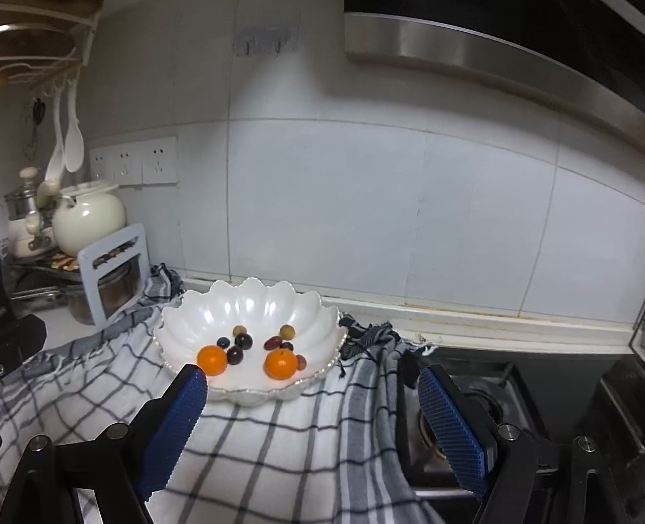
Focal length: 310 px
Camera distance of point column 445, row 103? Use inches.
16.9 inches

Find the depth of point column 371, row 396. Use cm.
39.3 centimeters

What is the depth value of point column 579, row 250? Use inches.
18.6 inches

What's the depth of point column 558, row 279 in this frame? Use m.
0.501 meters

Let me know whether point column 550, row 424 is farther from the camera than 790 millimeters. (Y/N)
N

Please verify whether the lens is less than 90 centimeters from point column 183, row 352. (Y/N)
Y

